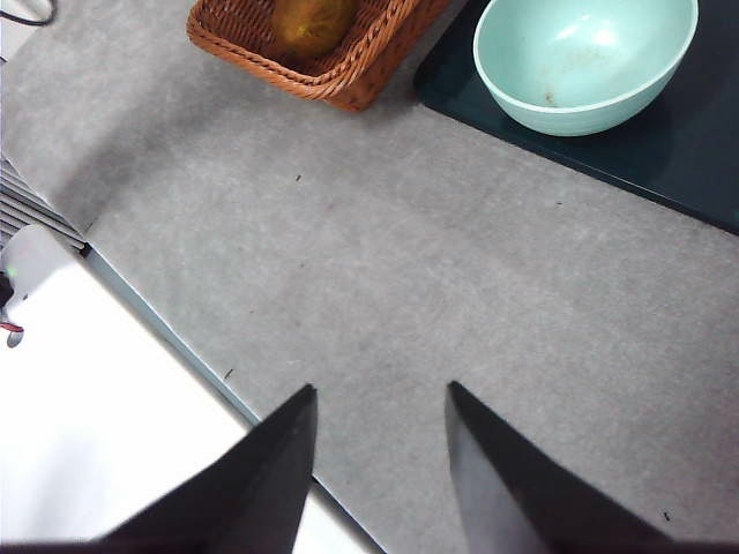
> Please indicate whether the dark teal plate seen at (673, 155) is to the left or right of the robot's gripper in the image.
Right
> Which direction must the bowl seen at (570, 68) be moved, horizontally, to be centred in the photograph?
Left
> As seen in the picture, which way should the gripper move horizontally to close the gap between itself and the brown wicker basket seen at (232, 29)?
Left
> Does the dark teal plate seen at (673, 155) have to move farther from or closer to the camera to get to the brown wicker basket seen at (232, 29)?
Farther
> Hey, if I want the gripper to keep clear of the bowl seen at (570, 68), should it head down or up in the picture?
Down
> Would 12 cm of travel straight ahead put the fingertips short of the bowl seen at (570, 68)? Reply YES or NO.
YES
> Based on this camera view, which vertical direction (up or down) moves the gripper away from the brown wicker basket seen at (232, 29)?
Down
